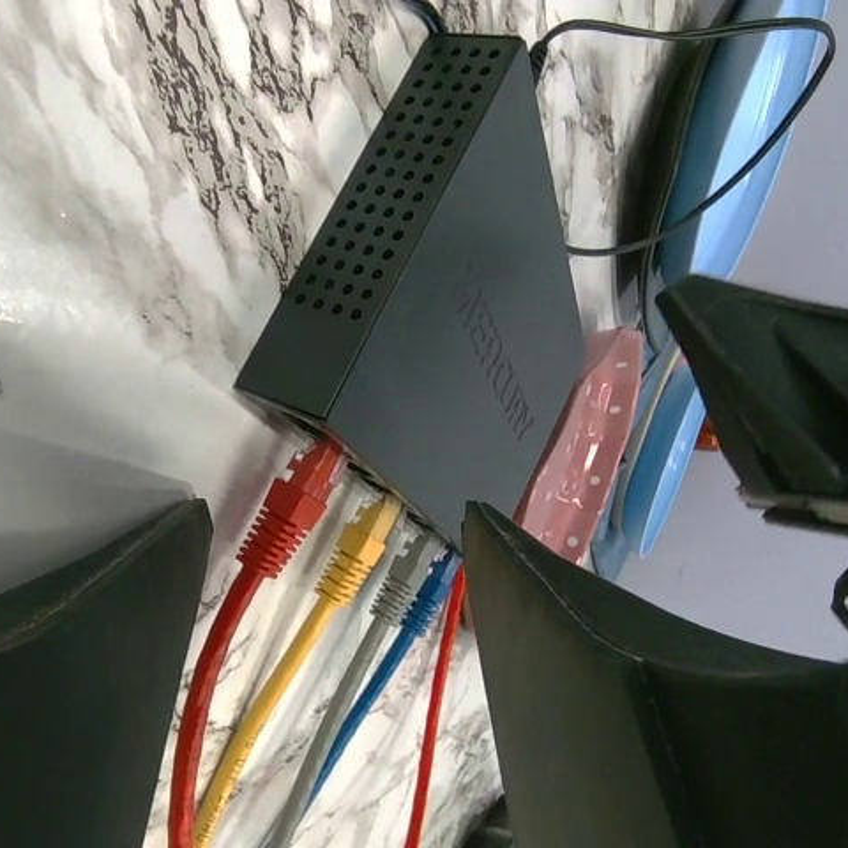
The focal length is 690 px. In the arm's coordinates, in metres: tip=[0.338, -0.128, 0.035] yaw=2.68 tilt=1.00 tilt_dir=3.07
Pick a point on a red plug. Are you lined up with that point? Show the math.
Red plug: pixel (294, 507)
Where the gripper would land if lowered straight down: (272, 499)
Offset right in the image ≈ 0.003 m
Offset up in the image ≈ -0.003 m
Image right, in the arm's axes = (cos(yaw), sin(yaw)) = (cos(2.68), sin(2.68)) = (-0.895, 0.445)
Image up, in the arm's axes = (-sin(yaw), cos(yaw)) = (-0.445, -0.895)
Move = offset right × image right + offset up × image up = 0.003 × (-0.895, 0.445) + (-0.003) × (-0.445, -0.895) = (-0.001, 0.004) m
New position = tip + move = (0.338, -0.128) + (-0.001, 0.004) = (0.337, -0.124) m
Distance to move = √((-0.001)² + 0.004²) = 0.004 m
Lined up (within 0.02 m)? 0.004 < 0.02, so yes
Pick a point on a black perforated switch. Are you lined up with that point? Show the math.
Black perforated switch: pixel (423, 334)
Where the gripper would land if lowered straight down: (272, 499)
Offset right in the image ≈ 0.039 m
Offset up in the image ≈ 0.029 m
Image right, in the arm's axes = (cos(yaw), sin(yaw)) = (cos(2.68), sin(2.68)) = (-0.895, 0.445)
Image up, in the arm's axes = (-sin(yaw), cos(yaw)) = (-0.445, -0.895)
Move = offset right × image right + offset up × image up = 0.039 × (-0.895, 0.445) + 0.029 × (-0.445, -0.895) = (-0.048, -0.009) m
New position = tip + move = (0.338, -0.128) + (-0.048, -0.009) = (0.290, -0.137) m
Distance to move = √((-0.048)² + (-0.009)²) = 0.049 m
Lined up (within 0.02 m)? 0.049 ≥ 0.02, so no
